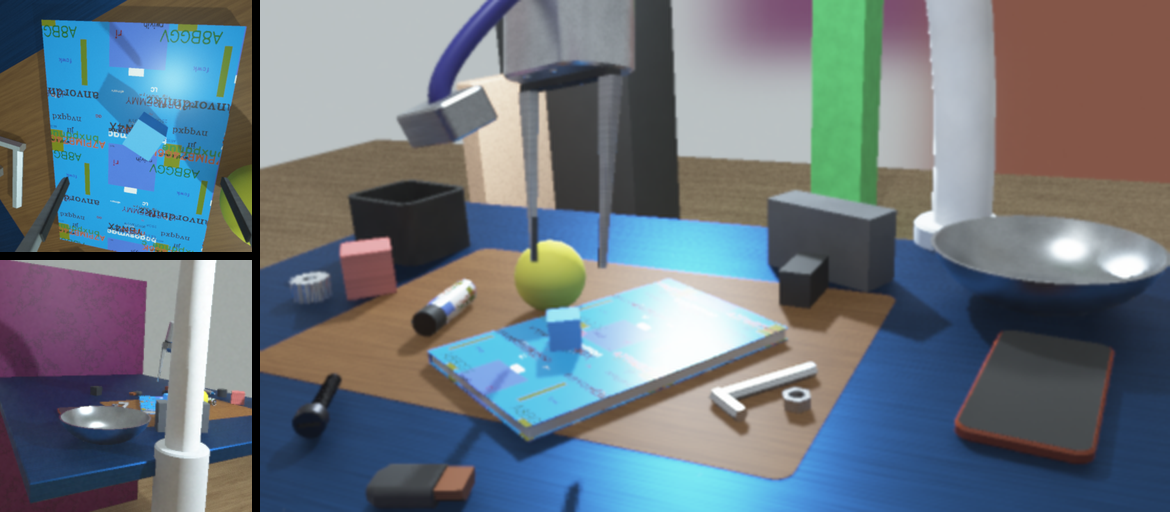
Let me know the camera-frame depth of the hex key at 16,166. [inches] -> 8.2 inches
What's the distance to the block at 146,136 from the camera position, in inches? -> 5.5 inches
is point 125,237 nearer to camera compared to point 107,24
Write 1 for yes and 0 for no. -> 0
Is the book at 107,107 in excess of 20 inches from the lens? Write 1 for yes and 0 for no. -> 0
